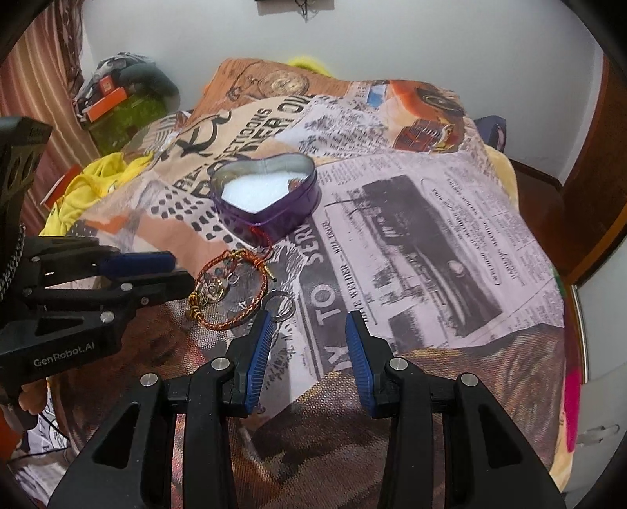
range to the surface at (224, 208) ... 7 in
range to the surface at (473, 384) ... 2 in
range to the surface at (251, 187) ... 8 in
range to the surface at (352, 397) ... 4 in
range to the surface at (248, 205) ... 7 in
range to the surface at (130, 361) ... 5 in
